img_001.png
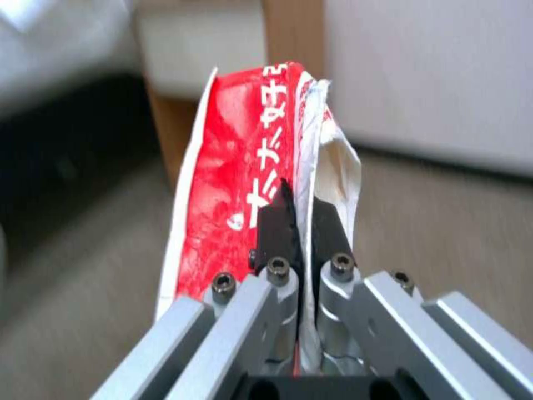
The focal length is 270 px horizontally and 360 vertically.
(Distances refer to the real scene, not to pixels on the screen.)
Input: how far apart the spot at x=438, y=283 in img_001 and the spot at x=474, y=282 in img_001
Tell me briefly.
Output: Somewhere around 2.7 inches.
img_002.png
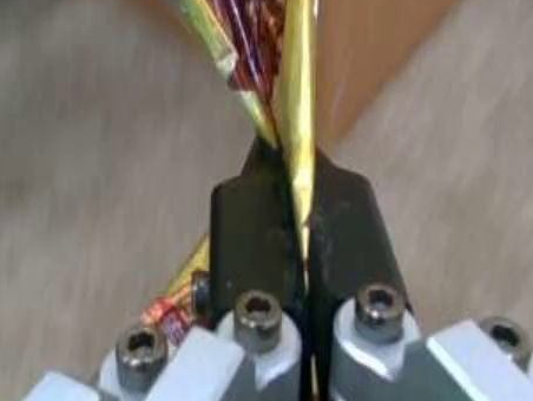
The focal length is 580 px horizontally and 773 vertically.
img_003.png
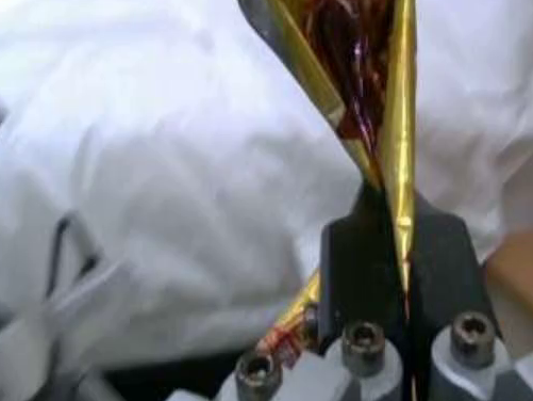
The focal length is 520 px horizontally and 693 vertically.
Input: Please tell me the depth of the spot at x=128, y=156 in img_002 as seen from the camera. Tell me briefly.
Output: That's 22.1 inches.
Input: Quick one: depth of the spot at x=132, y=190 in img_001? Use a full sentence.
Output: The camera is 35.5 inches from the spot at x=132, y=190 in img_001.
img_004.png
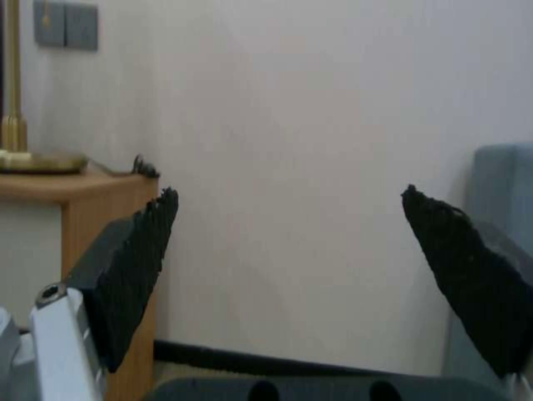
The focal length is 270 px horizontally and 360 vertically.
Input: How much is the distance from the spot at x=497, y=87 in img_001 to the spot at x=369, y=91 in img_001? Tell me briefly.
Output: About 11.8 inches apart.
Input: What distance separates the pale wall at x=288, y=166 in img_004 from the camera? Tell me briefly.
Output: Its depth is about 29.2 inches.
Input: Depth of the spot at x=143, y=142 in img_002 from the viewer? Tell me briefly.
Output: The depth is 22.5 inches.
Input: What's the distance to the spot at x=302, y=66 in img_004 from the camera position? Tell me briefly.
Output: Estimated at 28.2 inches.
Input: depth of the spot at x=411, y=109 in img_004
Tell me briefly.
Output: About 27.9 inches.
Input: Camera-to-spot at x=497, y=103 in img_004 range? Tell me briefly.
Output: 27.3 inches, roughly.
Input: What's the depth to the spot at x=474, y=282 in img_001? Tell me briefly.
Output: Approximately 21.2 inches.
